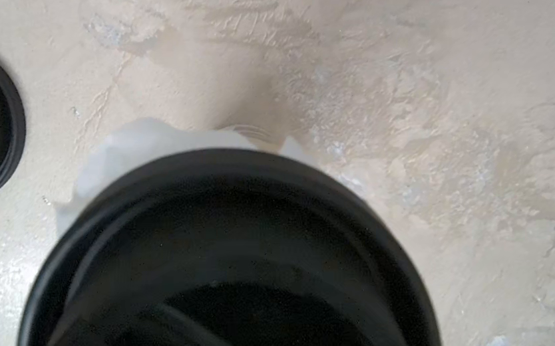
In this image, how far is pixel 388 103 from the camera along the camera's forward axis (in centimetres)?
26.0

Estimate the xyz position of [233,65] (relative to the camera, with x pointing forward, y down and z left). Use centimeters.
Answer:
(25.0, -5.8, 2.6)

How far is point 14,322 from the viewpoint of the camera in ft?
0.904

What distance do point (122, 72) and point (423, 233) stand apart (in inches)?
7.68

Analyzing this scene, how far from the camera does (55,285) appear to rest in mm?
95

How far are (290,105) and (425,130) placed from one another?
0.254ft

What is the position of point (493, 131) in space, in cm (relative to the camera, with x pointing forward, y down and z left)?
(26.6, -2.3, -12.0)

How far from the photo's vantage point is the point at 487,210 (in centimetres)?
27.5

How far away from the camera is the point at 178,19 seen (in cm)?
24.3

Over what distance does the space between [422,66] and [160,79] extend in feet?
0.488

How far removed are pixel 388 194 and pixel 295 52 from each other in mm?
94

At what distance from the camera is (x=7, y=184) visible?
10.15 inches

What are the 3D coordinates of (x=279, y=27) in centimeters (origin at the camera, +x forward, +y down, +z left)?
(24.8, -7.7, 0.0)

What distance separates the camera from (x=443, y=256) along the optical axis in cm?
28.0

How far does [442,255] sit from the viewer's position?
28.0cm

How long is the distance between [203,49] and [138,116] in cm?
5.3

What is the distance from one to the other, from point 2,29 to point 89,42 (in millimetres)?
52

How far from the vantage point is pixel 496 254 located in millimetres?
281
